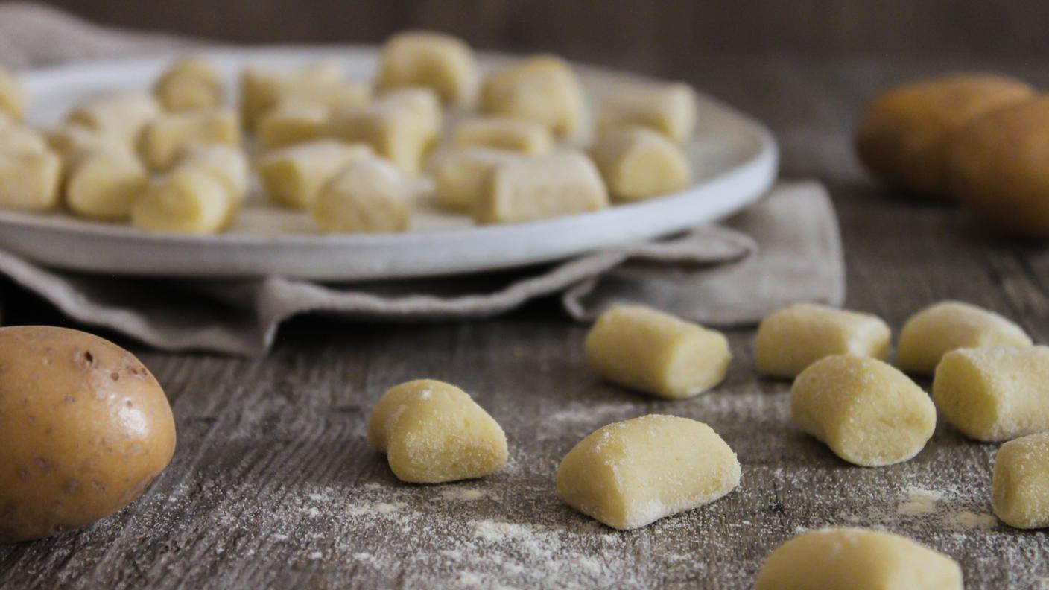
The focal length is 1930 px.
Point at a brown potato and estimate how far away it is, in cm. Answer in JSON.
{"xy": [927, 127], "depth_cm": 50.8}
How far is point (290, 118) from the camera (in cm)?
47.3
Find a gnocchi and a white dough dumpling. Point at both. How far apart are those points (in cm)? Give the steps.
Gnocchi: pixel (647, 471), depth ≈ 30.7 cm
White dough dumpling: pixel (856, 564), depth ≈ 27.6 cm
Gap across the image ≈ 3.0 cm
Depth gap = 30.7 - 27.6 = 3.1 cm
Total distance = sqrt(gap across the image^2 + depth gap^2) = sqrt(3.0^2 + 3.1^2) = 4.3 cm
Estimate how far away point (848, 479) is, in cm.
32.5
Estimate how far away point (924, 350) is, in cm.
37.0
